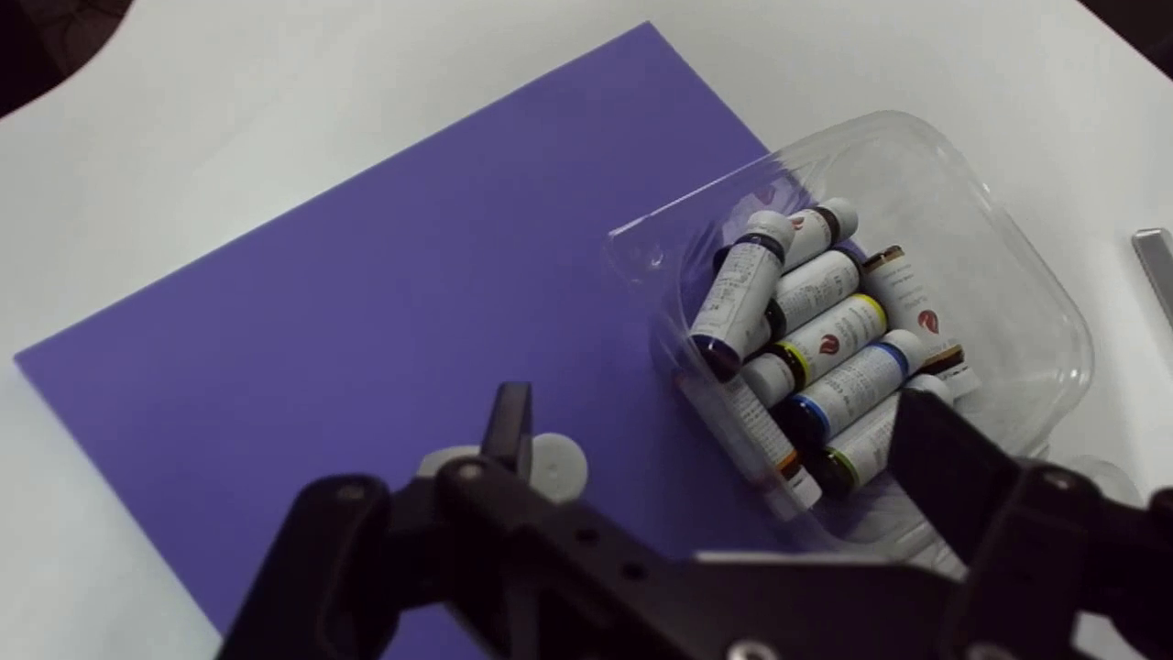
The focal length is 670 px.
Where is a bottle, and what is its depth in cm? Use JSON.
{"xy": [727, 324], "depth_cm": 27.0}
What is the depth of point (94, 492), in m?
0.228
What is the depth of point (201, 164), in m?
0.272
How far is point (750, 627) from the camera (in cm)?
7.3
